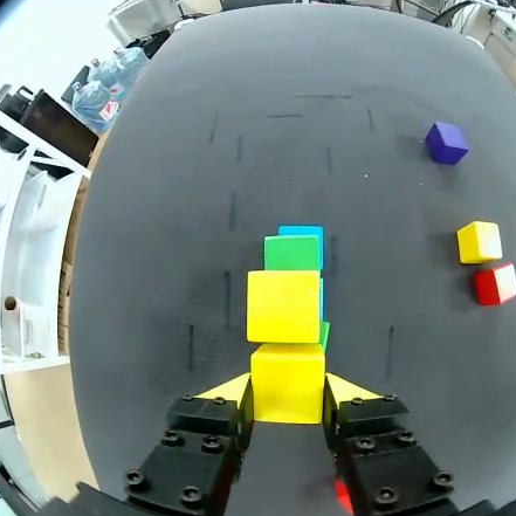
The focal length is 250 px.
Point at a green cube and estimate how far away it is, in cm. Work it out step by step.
Location: (293, 249)
Edges: (265, 252), (318, 252)
Size in pixels = 318 − 265 = 53 px
Real size ≈ 3.0 cm
Depth = focal length × real size ÷ size in pixels = 250 × 3.0 ÷ 53 = 14.2 cm
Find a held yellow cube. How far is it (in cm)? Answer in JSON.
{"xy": [288, 382], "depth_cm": 9.8}
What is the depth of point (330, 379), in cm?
9.9
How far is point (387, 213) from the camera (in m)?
0.19
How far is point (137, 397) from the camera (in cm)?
19.3
